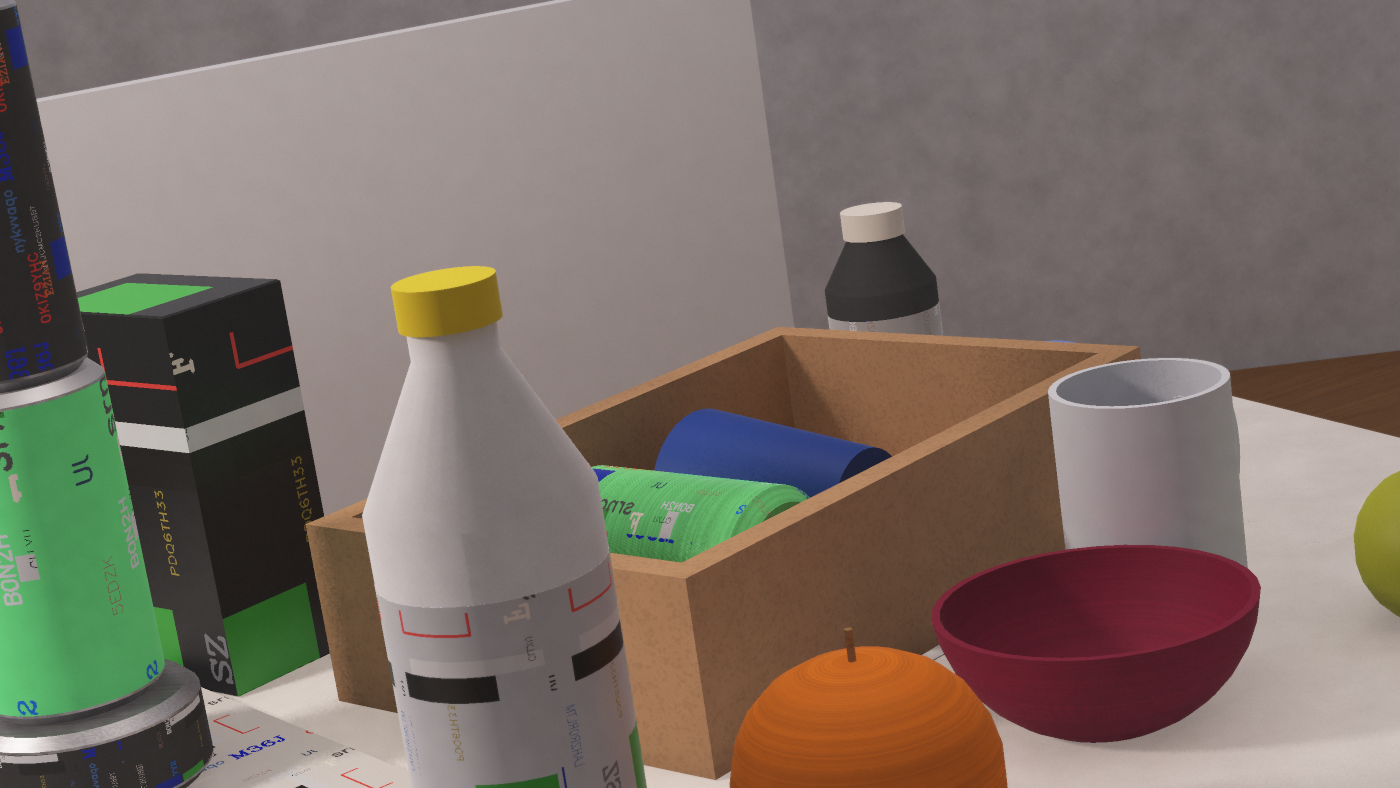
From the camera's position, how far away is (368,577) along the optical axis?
982 millimetres

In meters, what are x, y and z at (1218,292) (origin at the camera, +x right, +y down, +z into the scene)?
(0.722, -0.141, 3.523)

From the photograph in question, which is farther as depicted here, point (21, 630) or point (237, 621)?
point (237, 621)

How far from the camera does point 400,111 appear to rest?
5.036ft

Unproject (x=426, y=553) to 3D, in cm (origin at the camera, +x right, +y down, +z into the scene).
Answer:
(-7.6, 4.4, 70.4)

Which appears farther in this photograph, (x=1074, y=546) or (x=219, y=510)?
(x=219, y=510)

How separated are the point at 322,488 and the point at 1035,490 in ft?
2.098

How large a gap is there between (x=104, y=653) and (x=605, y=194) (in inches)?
29.59

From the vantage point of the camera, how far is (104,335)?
102.6cm

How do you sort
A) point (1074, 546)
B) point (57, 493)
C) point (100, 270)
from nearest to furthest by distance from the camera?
point (57, 493) → point (1074, 546) → point (100, 270)

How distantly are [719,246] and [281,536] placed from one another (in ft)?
2.126

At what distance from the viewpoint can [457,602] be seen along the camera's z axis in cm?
70.6

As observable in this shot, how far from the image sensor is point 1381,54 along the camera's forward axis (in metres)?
3.424

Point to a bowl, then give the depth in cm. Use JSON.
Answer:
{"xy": [1099, 621], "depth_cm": 93.2}

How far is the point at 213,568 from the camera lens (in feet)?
3.358

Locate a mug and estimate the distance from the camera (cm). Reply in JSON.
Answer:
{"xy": [1149, 456], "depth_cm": 92.4}

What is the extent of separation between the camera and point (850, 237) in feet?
3.988

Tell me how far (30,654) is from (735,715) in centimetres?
25.1

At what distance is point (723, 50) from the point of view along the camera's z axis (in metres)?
1.629
